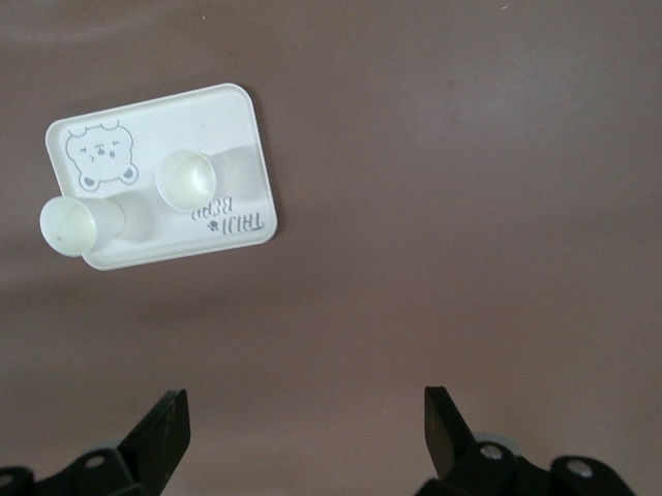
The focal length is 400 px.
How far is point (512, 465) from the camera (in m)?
0.099
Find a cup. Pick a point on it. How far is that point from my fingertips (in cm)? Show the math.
Where the fingertips would meet: pixel (307, 395), depth ≈ 16.4 cm
Cup: pixel (77, 226), depth ≈ 52.0 cm
Forward = object depth - fingertip depth = 52.0 - 16.4 = 35.6 cm
Right of the fingertips ≈ -32.5 cm
Down from the fingertips ≈ -9.0 cm
Total distance = √(forward² + right² + down²) = √(35.6² + (-32.5)² + (-9.0)²) = 49.0 cm
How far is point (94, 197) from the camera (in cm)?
59.4
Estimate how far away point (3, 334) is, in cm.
66.0
